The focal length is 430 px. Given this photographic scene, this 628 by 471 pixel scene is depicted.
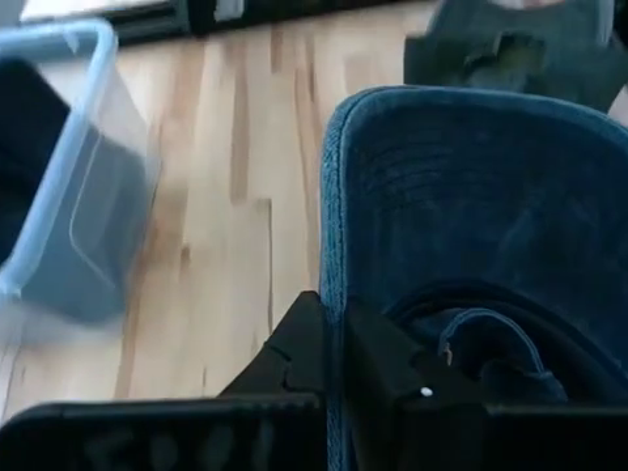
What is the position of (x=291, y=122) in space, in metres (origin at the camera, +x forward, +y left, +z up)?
(0.492, 0.027, 0.131)

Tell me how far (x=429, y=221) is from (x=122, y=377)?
1.013 ft

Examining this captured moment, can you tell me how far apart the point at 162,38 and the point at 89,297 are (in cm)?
42.7

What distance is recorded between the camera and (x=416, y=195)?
0.174m

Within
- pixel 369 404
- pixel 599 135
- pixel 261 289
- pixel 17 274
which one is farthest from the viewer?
pixel 261 289

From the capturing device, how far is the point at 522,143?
0.168 meters

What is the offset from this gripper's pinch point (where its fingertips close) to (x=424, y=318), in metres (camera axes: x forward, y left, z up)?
(0.061, -0.038, -0.013)

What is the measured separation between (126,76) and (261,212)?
0.316 metres

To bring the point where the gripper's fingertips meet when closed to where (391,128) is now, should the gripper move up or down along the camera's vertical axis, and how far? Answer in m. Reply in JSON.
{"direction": "up", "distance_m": 0.060}

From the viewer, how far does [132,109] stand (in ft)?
1.362

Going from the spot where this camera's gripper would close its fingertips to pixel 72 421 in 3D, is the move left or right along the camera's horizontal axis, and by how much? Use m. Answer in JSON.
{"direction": "left", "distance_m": 0.026}

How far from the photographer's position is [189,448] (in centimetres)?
3.6

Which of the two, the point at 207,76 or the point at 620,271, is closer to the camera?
the point at 620,271

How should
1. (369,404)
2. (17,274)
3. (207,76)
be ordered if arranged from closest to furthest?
(369,404)
(17,274)
(207,76)

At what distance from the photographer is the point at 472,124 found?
0.165 metres

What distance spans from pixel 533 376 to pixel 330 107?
0.394 metres

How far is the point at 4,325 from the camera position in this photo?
15.34 inches

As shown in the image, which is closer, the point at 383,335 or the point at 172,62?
the point at 383,335

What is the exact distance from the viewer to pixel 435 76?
18.05 inches

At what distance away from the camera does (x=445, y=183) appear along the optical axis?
176 mm

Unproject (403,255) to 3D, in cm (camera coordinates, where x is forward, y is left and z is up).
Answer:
(17.6, -3.7, -0.8)

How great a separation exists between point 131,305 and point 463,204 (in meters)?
0.328

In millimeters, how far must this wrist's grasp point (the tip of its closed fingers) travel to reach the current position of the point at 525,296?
109

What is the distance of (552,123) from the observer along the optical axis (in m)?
0.162

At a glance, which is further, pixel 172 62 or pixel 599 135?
pixel 172 62

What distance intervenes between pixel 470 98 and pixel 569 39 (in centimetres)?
37.1

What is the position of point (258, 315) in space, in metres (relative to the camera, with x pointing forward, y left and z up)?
(0.376, 0.050, -0.072)
